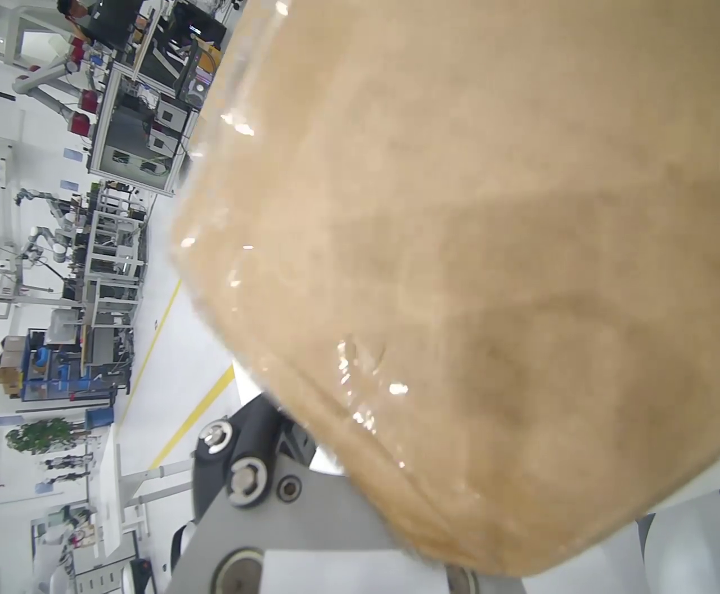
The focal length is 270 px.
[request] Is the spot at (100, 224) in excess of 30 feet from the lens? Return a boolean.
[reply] false
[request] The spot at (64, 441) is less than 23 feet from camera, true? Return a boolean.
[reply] true
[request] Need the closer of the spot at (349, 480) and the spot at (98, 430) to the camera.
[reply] the spot at (349, 480)
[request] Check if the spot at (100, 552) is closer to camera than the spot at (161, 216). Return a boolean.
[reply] true
